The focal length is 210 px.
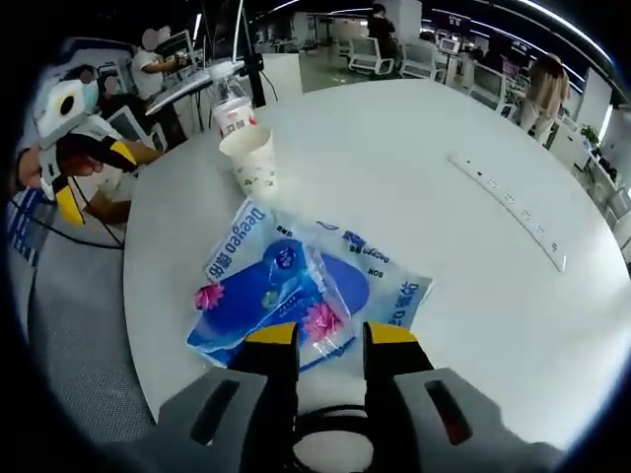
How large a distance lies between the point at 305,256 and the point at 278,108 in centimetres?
45.6

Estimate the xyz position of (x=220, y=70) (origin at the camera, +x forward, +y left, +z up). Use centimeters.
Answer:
(17.2, 12.7, 19.3)

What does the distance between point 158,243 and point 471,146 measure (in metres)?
0.60

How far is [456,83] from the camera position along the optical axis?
279.6 centimetres

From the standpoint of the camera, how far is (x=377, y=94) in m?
0.50

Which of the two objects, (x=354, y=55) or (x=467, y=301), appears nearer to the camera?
(x=467, y=301)

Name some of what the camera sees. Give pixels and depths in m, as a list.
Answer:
- blue plastic packet (296, 291): 0.145 m

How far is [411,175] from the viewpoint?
278 millimetres

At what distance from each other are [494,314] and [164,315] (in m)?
0.37

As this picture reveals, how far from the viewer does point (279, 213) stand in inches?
8.82

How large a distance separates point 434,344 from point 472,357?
0.159ft

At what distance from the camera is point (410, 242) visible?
0.21m

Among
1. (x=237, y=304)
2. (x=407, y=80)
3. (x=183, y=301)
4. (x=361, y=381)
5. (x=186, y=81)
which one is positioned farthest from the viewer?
(x=407, y=80)

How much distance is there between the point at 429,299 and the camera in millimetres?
177

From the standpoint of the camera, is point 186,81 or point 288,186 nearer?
point 288,186

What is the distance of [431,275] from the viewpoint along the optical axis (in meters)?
0.19

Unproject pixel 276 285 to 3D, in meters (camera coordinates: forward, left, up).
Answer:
(0.169, 0.041, -0.046)

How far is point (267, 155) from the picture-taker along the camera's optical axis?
216 millimetres
